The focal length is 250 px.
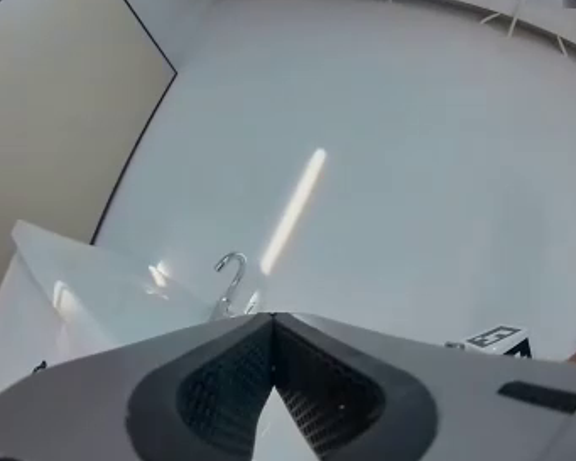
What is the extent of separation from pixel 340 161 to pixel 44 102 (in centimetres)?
118.9

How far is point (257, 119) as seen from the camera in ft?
3.526

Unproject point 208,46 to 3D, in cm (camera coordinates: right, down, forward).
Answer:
(-49.6, -115.3, 130.5)

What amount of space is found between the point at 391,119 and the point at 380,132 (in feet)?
0.280

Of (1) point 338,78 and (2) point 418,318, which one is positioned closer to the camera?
(2) point 418,318

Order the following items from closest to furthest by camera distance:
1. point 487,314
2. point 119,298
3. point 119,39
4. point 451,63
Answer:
1. point 119,298
2. point 487,314
3. point 119,39
4. point 451,63

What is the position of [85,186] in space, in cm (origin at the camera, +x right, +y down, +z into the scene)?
(-91.0, -17.2, 94.1)

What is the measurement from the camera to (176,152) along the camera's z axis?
1.106m

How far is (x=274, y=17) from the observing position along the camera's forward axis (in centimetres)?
128.1

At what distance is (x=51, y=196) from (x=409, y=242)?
1381mm

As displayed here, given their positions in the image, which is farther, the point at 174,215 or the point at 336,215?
the point at 174,215

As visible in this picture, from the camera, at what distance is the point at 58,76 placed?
662 millimetres

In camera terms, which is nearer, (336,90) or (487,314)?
(487,314)

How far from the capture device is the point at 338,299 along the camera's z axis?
0.830 m

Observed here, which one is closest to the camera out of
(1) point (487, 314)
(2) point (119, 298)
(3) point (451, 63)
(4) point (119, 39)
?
(2) point (119, 298)

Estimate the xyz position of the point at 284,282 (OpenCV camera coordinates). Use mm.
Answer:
(-11, 180, 874)

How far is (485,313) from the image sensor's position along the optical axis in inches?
28.45

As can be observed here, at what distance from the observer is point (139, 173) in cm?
111.7

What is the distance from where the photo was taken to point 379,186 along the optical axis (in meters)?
0.901

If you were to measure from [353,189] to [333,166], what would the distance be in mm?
125

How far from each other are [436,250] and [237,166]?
2.692ft

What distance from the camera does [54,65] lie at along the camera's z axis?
2.061 ft

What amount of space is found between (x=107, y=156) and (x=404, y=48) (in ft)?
5.215
